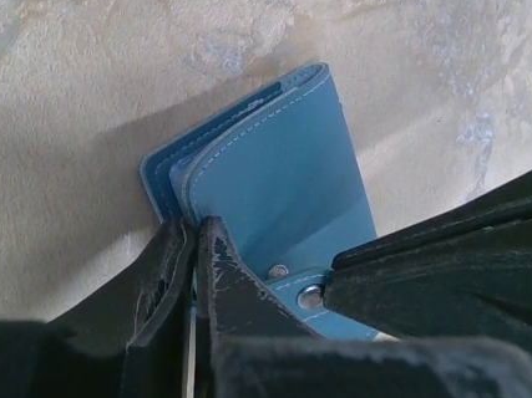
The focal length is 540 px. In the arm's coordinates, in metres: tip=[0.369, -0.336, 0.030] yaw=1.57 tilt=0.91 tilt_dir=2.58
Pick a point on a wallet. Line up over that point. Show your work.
Wallet: pixel (258, 171)
Where the gripper would land: (164, 216)
Error right in the picture ≈ 0.021 m
Error up in the picture ≈ 0.015 m
Picture right, in the arm's axes = (cos(yaw), sin(yaw)) = (cos(1.57), sin(1.57)) = (0.001, 1.000)
Picture up, in the arm's axes = (-sin(yaw), cos(yaw)) = (-1.000, 0.001)
Move = error right × picture right + error up × picture up = 0.021 × (0.001, 1.000) + 0.015 × (-1.000, 0.001) = (-0.015, 0.021) m
Goal = tip + move = (0.369, -0.336) + (-0.015, 0.021) = (0.354, -0.315) m
Distance to move = √((-0.015)² + 0.021²) = 0.026 m
Lined up to begin with (within 0.02 m)? 0.026 ≥ 0.02, so no
